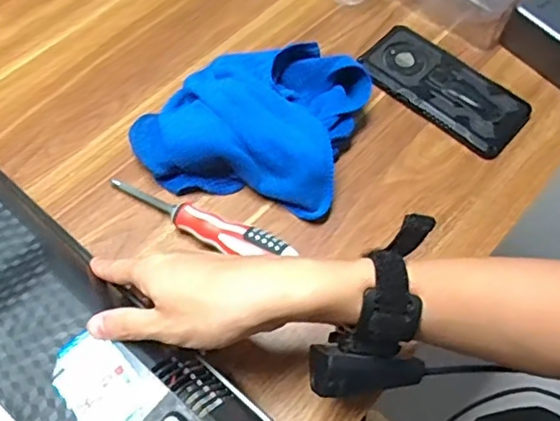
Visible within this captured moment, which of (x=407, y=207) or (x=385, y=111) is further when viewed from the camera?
(x=385, y=111)

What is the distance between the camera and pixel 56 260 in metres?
0.43

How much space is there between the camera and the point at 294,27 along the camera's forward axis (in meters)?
0.65

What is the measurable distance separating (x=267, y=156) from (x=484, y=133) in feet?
0.70

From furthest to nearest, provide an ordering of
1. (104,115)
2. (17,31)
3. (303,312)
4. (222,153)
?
(17,31)
(104,115)
(222,153)
(303,312)

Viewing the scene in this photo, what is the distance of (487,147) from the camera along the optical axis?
54.7cm

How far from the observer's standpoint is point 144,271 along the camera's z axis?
1.227ft

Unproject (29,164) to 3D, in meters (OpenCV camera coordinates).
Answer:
(-0.228, -0.041, 0.529)

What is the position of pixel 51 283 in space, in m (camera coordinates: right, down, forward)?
(-0.158, 0.050, 0.403)

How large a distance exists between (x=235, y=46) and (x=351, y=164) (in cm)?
19.1

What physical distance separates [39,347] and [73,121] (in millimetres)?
254

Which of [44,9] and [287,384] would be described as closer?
[287,384]

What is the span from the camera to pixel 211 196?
515 mm

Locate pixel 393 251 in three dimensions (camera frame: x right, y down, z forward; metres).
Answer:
(0.069, 0.025, 0.356)

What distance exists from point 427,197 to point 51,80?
0.39 metres

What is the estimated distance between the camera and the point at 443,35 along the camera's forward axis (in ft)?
2.09

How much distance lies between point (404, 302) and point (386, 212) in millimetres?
185

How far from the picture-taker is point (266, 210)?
51.2 cm

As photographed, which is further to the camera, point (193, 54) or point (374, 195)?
point (193, 54)

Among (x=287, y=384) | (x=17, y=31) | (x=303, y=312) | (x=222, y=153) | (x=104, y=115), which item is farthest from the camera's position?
(x=17, y=31)

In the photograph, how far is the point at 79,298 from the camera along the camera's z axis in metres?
0.40

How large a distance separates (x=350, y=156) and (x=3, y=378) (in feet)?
1.12

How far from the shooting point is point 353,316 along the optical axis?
0.34 meters
